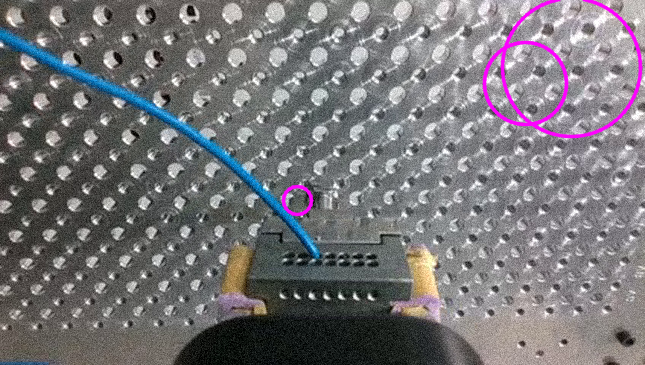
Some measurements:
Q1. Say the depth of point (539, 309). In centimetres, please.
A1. 30.7

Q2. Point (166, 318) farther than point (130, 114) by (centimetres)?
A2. 6.6

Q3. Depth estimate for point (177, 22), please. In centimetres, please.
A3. 21.5

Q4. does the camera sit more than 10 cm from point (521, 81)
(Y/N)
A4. Y

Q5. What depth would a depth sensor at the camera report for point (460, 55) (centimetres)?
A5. 22.7

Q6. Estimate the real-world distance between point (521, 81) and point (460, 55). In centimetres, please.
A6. 3.5

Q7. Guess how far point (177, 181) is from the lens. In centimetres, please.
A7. 25.4

